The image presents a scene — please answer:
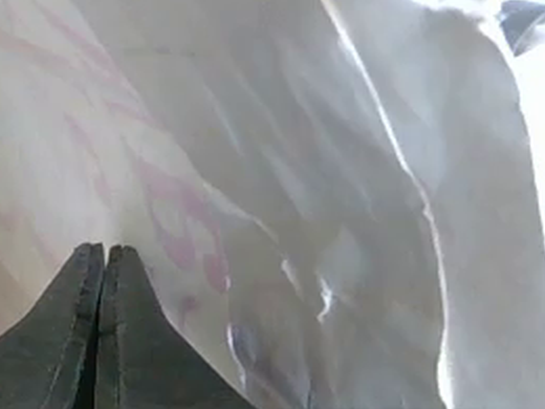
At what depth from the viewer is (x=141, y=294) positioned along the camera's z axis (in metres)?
0.111

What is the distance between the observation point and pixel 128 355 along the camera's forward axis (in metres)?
0.087

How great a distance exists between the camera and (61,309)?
0.332 ft

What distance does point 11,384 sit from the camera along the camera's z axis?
77 millimetres
